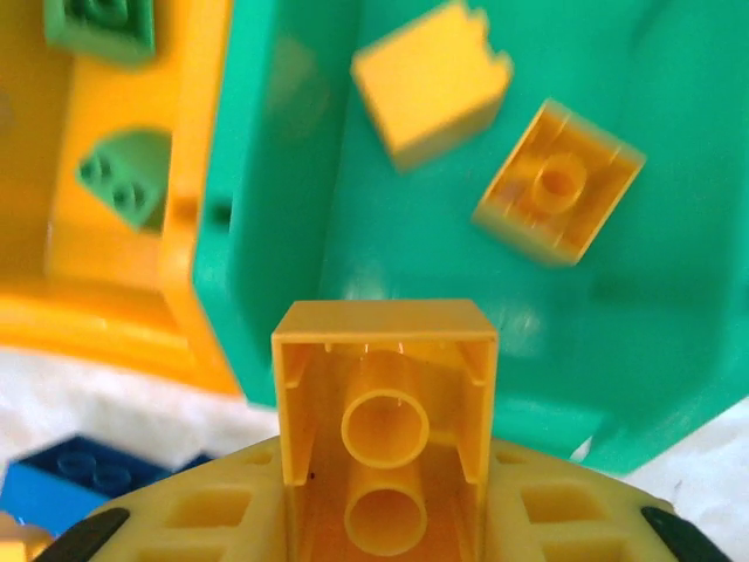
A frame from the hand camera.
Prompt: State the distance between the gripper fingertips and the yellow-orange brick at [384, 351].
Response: The yellow-orange brick at [384, 351] is 2.8 centimeters away.

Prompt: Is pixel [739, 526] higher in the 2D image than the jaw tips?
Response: No.

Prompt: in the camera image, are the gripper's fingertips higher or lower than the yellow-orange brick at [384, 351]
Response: The gripper's fingertips are lower in the camera image.

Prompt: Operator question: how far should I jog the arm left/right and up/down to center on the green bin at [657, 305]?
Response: 7.2 centimeters to the right and 1.7 centimeters up.

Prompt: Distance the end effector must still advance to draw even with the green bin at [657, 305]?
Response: About 3.4 centimeters.

